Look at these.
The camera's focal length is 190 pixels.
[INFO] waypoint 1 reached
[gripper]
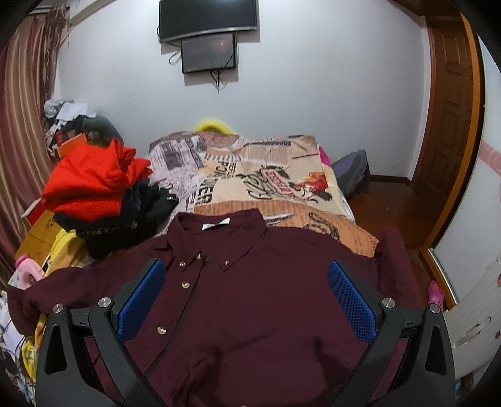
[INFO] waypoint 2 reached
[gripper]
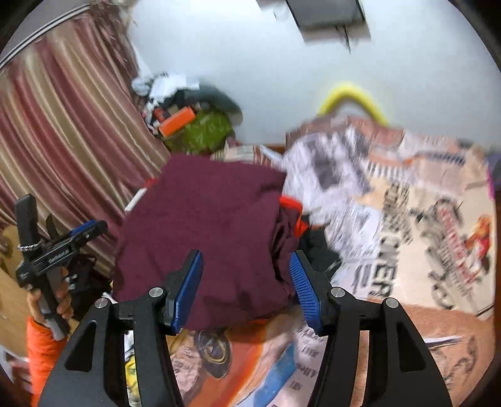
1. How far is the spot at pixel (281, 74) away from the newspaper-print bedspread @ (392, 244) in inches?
48.8
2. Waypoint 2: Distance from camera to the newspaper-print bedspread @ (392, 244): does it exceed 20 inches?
No.
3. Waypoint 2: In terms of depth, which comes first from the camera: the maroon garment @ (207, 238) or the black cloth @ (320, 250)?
maroon garment
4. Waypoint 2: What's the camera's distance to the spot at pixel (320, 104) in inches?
43.3
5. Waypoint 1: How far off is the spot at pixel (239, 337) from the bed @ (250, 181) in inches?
17.1
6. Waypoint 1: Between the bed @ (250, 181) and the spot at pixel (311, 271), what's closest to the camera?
spot at pixel (311, 271)
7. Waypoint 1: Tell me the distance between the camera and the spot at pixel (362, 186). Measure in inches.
57.0
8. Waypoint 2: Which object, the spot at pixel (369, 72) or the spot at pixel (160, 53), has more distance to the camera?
spot at pixel (160, 53)
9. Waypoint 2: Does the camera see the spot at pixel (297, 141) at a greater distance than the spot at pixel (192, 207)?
Yes.
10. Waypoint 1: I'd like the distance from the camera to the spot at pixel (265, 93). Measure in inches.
50.4
